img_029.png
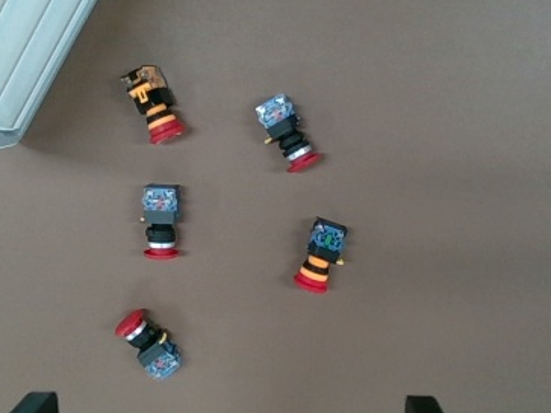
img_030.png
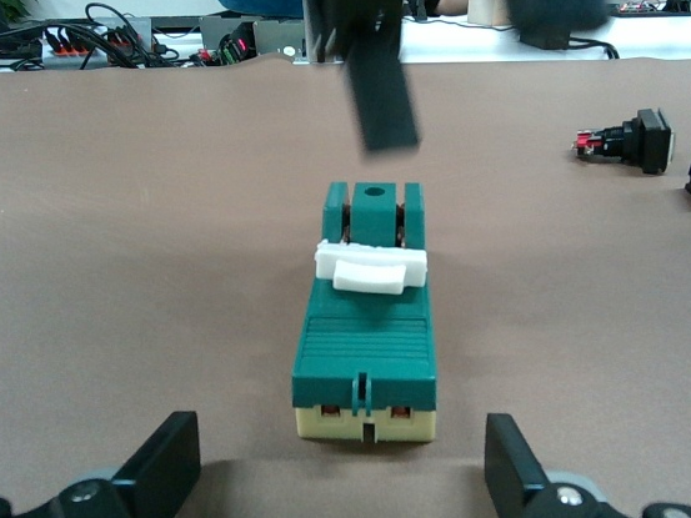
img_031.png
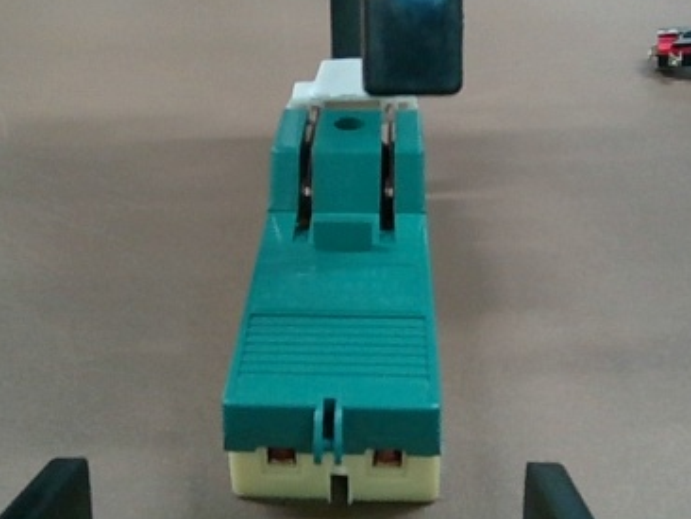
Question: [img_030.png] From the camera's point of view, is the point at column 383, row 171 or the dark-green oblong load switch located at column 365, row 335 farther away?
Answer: The point at column 383, row 171.

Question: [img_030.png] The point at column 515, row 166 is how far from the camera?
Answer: 0.349 metres.

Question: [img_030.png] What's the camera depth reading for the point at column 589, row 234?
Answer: 0.263 metres.

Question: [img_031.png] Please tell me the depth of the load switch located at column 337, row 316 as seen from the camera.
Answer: 0.163 metres.

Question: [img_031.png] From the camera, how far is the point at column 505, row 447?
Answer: 0.170 metres.

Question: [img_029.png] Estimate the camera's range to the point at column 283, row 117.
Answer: 0.591 metres.

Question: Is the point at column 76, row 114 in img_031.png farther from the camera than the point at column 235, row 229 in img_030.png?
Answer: Yes.

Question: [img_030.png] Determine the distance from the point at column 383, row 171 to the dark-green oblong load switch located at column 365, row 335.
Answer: 0.213 metres.

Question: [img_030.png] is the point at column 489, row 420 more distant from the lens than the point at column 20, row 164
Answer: No.

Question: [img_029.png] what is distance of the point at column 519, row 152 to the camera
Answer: 0.623 metres.

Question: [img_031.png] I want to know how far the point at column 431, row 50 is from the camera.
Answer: 0.157 metres.

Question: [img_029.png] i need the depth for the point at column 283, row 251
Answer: 0.648 metres.

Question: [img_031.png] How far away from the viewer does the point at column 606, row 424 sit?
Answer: 0.175 metres.

